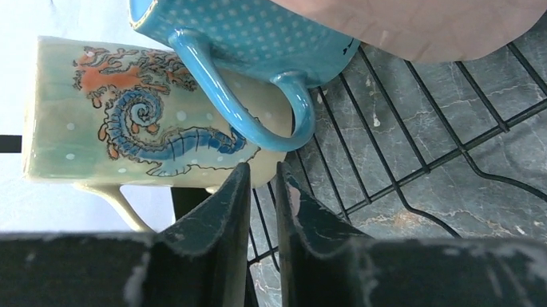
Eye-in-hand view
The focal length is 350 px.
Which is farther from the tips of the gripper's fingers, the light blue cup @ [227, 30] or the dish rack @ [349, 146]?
dish rack
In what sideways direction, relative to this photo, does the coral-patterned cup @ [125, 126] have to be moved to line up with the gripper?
right
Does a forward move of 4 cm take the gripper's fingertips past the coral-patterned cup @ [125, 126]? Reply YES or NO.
YES
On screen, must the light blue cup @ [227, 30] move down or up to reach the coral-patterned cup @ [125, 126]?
down
